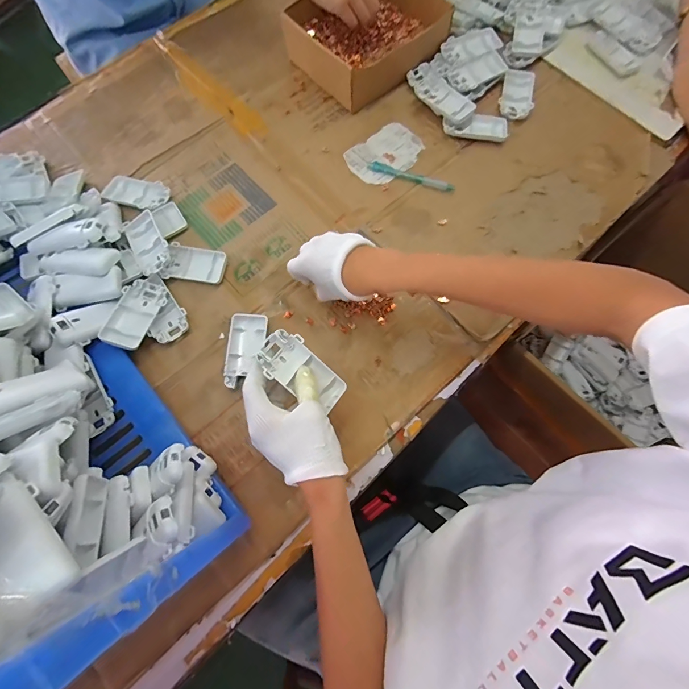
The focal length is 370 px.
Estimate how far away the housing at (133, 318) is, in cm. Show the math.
Edges: (158, 279), (115, 347)
Actual span ~ 10.2 cm
Span in pixels = sqrt((158 - 115)**2 + (347 - 279)**2) = 80 px
Depth = focal length * actual span / span in pixels = 370 * 10.2 / 80 = 47.2 cm
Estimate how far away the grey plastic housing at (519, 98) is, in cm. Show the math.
Edges: (517, 70), (517, 120)
Actual span ~ 8.3 cm
Span in pixels = 120 - 70 = 50 px
Depth = focal length * actual span / span in pixels = 370 * 8.3 / 50 = 61.4 cm
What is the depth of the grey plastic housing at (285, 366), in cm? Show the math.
Edges: (264, 345), (343, 394)
Actual span ~ 9.6 cm
Span in pixels = sqrt((343 - 264)**2 + (394 - 345)**2) = 93 px
Depth = focal length * actual span / span in pixels = 370 * 9.6 / 93 = 38.2 cm
